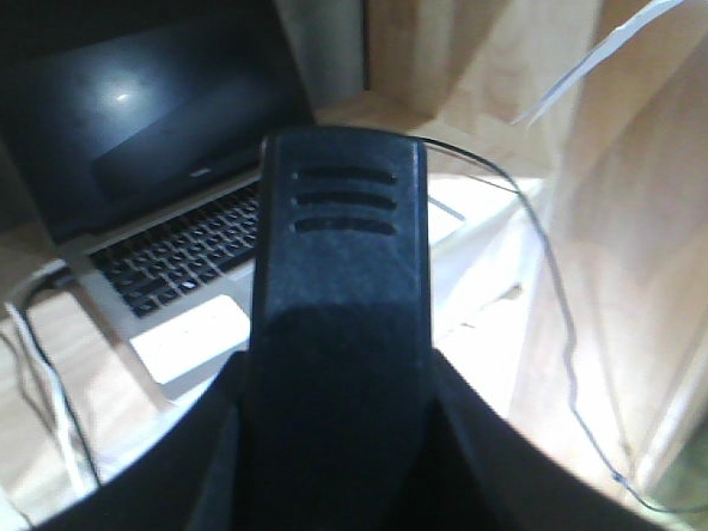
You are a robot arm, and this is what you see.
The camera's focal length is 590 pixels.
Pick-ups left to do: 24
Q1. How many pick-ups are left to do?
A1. There are 24 pick-ups left to do.

Q2. What's the range from the camera to the point at pixel (340, 280) (cm)? Digits only.
A2. 9.3

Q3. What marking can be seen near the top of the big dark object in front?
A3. It has three short dark horizontal grooves, one above another.

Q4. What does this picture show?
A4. An open laptop with a dark screen sits among cables and pale wooden surfaces, partly hidden by a large dark object in the foreground.

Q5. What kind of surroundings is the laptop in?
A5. It is in a space with light-coloured wooden surfaces and panels.

Q6. What's the camera depth reading for point (199, 200) (cm)? Digits only.
A6. 59.9

